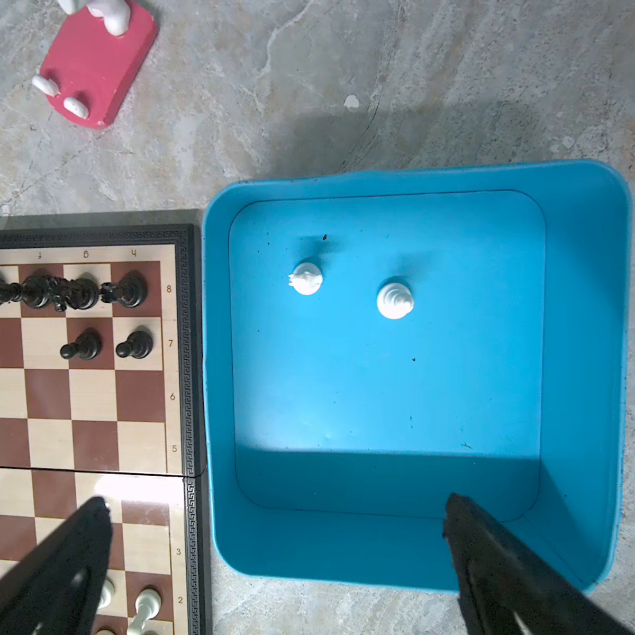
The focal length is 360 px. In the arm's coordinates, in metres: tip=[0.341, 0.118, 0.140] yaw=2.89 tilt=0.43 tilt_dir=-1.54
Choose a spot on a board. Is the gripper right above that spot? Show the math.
Board: pixel (0, 395)
Spot straight below the gripper: (297, 386)
Error right in the picture ≈ -0.195 m
Error up in the picture ≈ -0.009 m
Picture right, in the arm's axes = (cos(yaw), sin(yaw)) = (cos(2.89), sin(2.89)) = (-0.969, 0.249)
Picture up, in the arm's axes = (-sin(yaw), cos(yaw)) = (-0.249, -0.969)
Move = error right * picture right + error up * picture up = -0.195 * (-0.969, 0.249) + (-0.009) * (-0.249, -0.969) = (0.191, -0.040) m
Goal = tip + move = (0.341, 0.118) + (0.191, -0.040) = (0.532, 0.078) m
Length of the move = sqrt(0.191^2 + (-0.040)^2) = 0.195 m
Lined up (within 0.02 m)? 0.195 >= 0.02, so no
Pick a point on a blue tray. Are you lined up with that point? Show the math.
Blue tray: pixel (579, 341)
Spot straight below the gripper: (297, 386)
Error right in the picture ≈ 0.140 m
Error up in the picture ≈ 0.033 m
Picture right, in the arm's axes = (cos(yaw), sin(yaw)) = (cos(2.89), sin(2.89)) = (-0.969, 0.249)
Picture up, in the arm's axes = (-sin(yaw), cos(yaw)) = (-0.249, -0.969)
Move = error right * picture right + error up * picture up = 0.140 * (-0.969, 0.249) + 0.033 * (-0.249, -0.969) = (-0.144, 0.003) m
Goal = tip + move = (0.341, 0.118) + (-0.144, 0.003) = (0.197, 0.121) m
Length of the move = sqrt((-0.144)^2 + 0.003^2) = 0.144 m
Lined up (within 0.02 m)? 0.144 >= 0.02, so no
